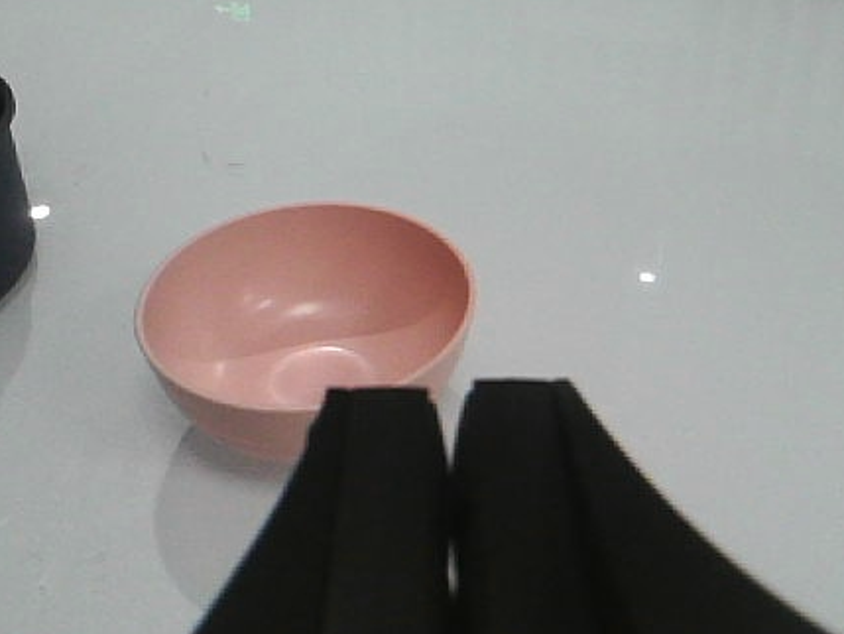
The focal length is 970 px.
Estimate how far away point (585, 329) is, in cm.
45.6
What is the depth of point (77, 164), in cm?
59.0
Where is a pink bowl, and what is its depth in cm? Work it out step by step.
Pixel: (286, 304)
Endpoints: (161, 382), (459, 254)
Size in pixels = √((459 − 161)² + (382 − 254)²) = 324 px
True size ≈ 13.3 cm
Distance from the camera = focal length × true size / size in pixels = 970 × 13.3 / 324 = 39.8 cm
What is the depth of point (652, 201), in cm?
55.2
